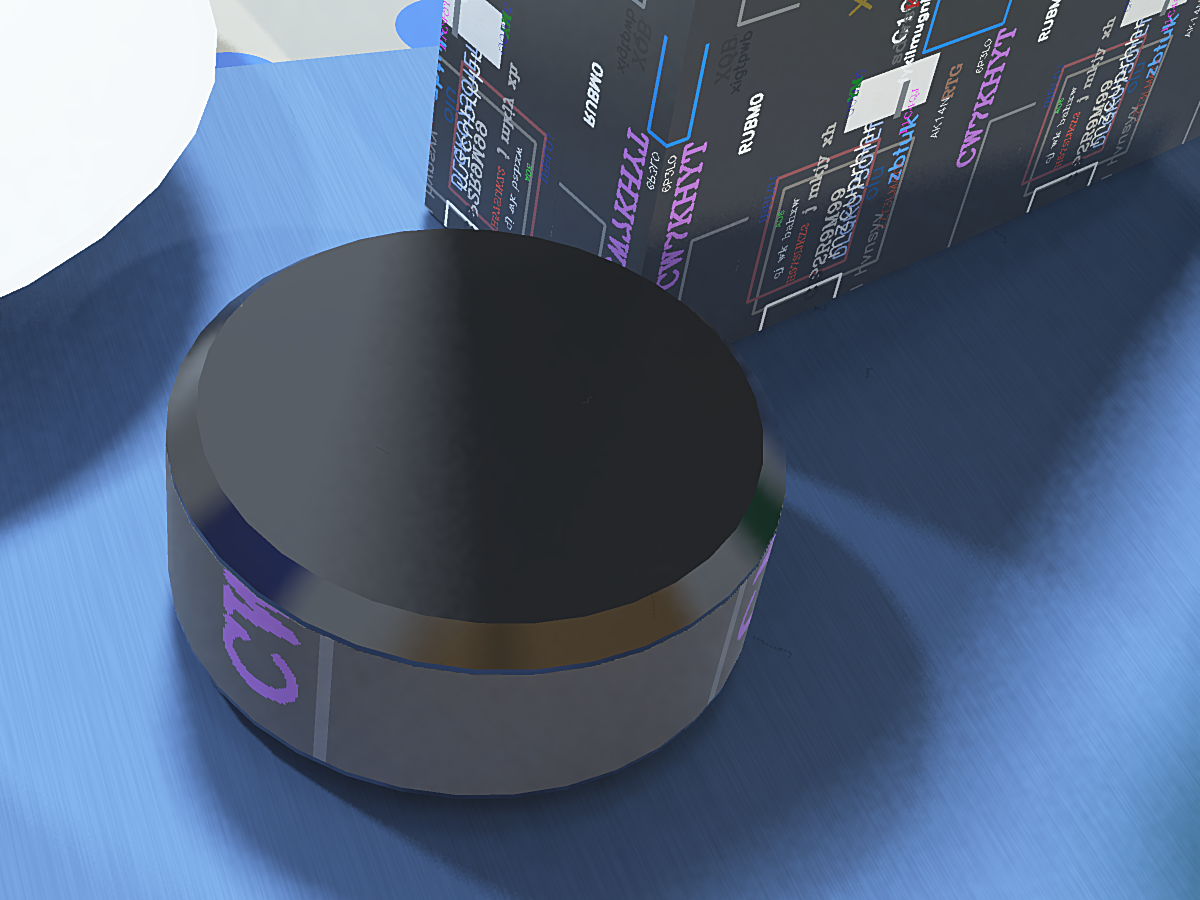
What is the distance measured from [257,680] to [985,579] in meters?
0.12

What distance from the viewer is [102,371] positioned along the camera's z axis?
1.027 feet

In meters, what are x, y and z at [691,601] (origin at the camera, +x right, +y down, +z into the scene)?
(0.012, 0.019, 0.251)

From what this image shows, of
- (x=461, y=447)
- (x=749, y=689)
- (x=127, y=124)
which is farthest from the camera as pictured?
(x=127, y=124)

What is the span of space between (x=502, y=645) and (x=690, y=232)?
92 millimetres

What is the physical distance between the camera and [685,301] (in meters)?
0.32

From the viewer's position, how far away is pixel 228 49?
381 millimetres

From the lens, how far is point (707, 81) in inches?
11.28

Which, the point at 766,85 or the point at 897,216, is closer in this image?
the point at 766,85

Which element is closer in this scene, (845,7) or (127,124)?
(845,7)

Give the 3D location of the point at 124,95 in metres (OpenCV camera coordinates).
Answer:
(-0.081, -0.061, 0.338)

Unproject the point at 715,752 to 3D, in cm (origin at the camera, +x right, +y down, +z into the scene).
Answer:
(1.6, 4.2, 27.6)

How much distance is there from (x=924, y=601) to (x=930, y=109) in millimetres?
85

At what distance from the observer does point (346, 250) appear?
28.8 cm

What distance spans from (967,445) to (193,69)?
5.69 inches

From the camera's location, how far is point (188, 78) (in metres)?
0.33

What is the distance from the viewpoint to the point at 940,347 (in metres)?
0.35

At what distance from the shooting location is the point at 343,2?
0.40 metres

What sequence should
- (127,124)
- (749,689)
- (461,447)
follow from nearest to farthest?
1. (461,447)
2. (749,689)
3. (127,124)

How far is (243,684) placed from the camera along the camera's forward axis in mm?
260

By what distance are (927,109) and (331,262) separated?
108 millimetres

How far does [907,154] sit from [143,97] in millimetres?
130

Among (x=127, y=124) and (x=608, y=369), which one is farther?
(x=127, y=124)
